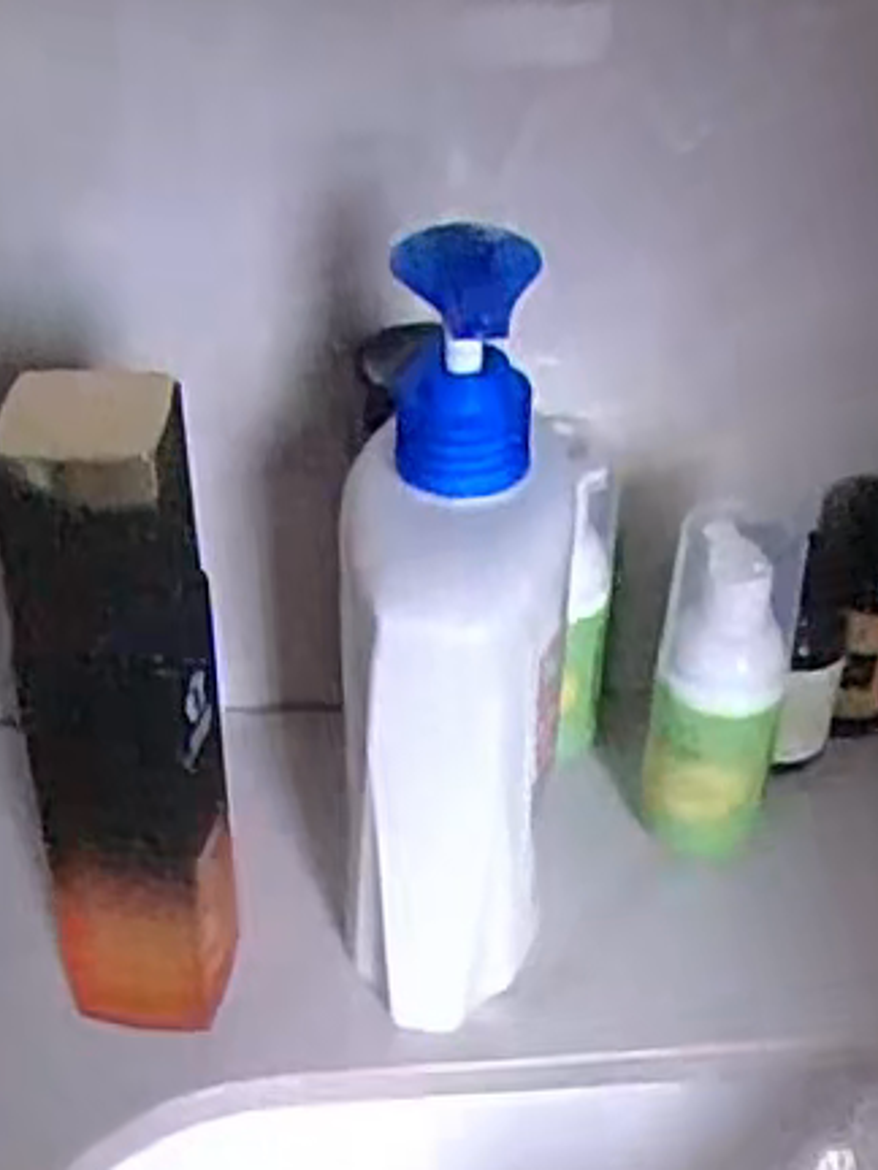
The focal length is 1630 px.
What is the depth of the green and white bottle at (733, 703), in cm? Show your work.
Edges: (751, 512), (689, 855)
Real size ≈ 9.5 cm
Apparent size = sqrt((751 - 689)^2 + (855 - 512)^2) = 349 px
Distance = focal length * real size / apparent size = 1630 * 9.5 / 349 = 44.4 cm
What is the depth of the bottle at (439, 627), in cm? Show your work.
Edges: (454, 222), (454, 1031)
Real size ≈ 18.8 cm
Apparent size = 1031 - 222 = 809 px
Distance = focal length * real size / apparent size = 1630 * 18.8 / 809 = 37.9 cm
